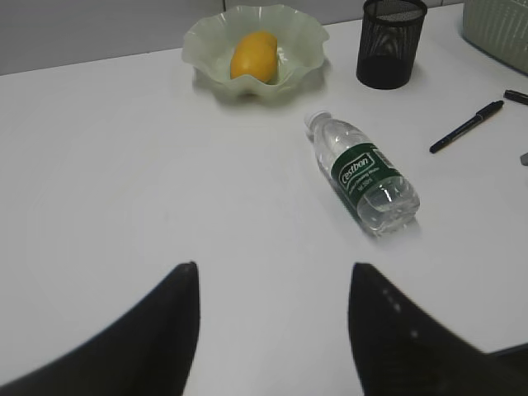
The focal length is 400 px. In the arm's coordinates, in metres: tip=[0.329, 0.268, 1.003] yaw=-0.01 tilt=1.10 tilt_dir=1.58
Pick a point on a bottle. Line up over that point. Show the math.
Bottle: at (384, 200)
Going straight down, the gripper lands: below the image
Error right in the image: about 0.105 m
Error up in the image: about 0.198 m
Image right, in the arm's axes = (cos(yaw), sin(yaw)) = (cos(-0.01), sin(-0.01)) = (1.000, -0.010)
Image up, in the arm's axes = (-sin(yaw), cos(yaw)) = (0.010, 1.000)
Move = error right * image right + error up * image up = 0.105 * (1.000, -0.010) + 0.198 * (0.010, 1.000) = (0.107, 0.197) m
Target = tip + move = (0.329, 0.268) + (0.107, 0.197) = (0.436, 0.465) m
Length of the move = sqrt(0.107^2 + 0.197^2) = 0.224 m
Lined up before moving (within 0.02 m)? 0.224 >= 0.02, so no
